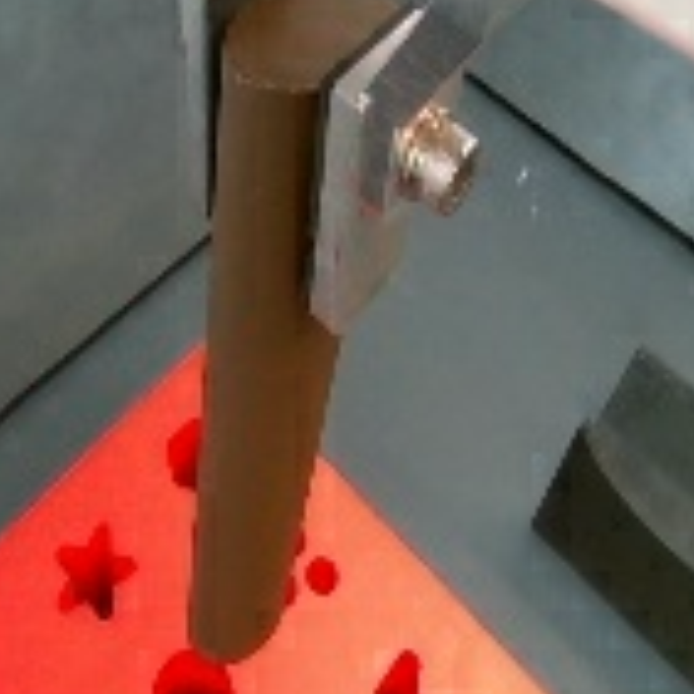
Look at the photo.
### Between the spot at (2, 425) and the spot at (425, 632), how far is it? Report lengths in inches. Leave out the unit.
10

### What is the distance between the camera and the spot at (676, 657)? Report lengths in inches. Leave out the unit.
17

### Compare the depth of the spot at (617, 169) and the spot at (2, 425); which is closer to the camera?
spot at (2, 425)

### I want to know how far the spot at (302, 61) is from the camera. Report lengths in inches. Leave out the unit.
5

### What's the range from the camera to the spot at (410, 243)? Report lengths in inches. Leave out the unit.
22

